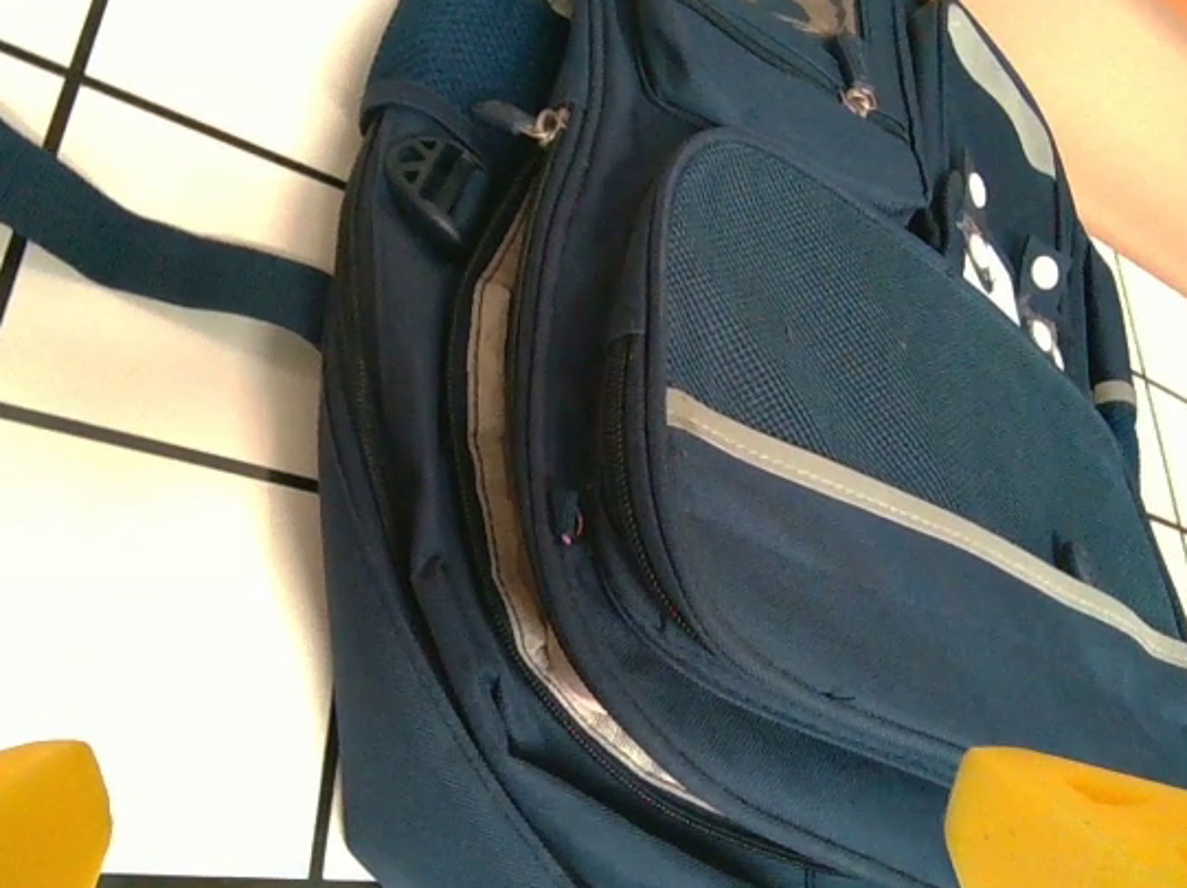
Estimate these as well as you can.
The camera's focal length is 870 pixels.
The black buckle is approximately 3.2 centimeters in width.
The camera sees the black buckle at a depth of 24.9 centimeters.
